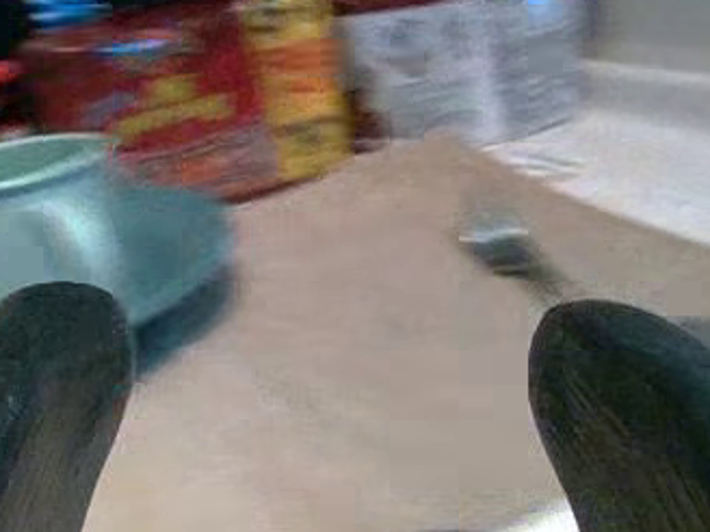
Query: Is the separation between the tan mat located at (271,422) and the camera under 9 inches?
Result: No
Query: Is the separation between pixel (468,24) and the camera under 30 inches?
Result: Yes
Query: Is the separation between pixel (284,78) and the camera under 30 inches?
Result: Yes
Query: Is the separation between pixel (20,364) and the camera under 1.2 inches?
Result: No
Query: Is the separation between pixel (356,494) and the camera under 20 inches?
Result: Yes
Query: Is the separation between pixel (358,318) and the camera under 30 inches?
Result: Yes
